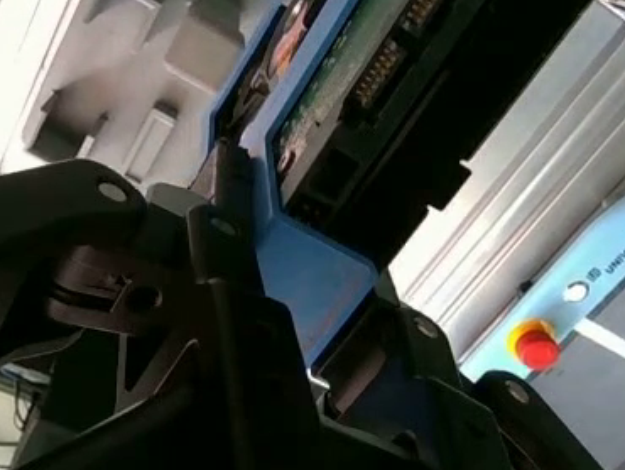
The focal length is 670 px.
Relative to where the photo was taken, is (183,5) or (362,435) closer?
(362,435)

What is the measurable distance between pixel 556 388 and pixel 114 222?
51.7 cm

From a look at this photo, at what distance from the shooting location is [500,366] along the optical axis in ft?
1.730

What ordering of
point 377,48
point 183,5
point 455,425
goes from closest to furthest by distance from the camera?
point 455,425 → point 377,48 → point 183,5

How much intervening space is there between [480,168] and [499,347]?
13.8 cm

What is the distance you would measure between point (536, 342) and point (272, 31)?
1.167 ft

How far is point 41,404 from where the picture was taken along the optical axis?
3.785 ft

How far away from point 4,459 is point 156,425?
1.605m

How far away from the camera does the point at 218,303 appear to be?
3.70 inches

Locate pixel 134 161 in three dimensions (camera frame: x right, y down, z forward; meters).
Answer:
(-0.123, -0.050, 0.453)

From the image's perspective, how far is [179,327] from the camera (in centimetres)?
10.2

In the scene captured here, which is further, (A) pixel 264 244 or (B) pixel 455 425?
(A) pixel 264 244

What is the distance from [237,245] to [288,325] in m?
0.023

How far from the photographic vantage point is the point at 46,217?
0.096 metres

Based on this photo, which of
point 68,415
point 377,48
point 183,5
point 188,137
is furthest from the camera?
point 68,415

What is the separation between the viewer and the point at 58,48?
423mm

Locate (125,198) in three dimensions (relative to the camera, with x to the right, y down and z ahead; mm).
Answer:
(-31, -6, 110)

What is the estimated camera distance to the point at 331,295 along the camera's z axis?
13.6 centimetres

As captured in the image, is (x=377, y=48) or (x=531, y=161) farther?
(x=531, y=161)

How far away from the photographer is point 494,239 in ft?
1.717

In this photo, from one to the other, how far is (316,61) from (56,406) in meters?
1.154

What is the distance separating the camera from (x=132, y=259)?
4.16 inches

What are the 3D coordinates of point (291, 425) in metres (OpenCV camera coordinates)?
(-0.003, 0.023, 0.080)
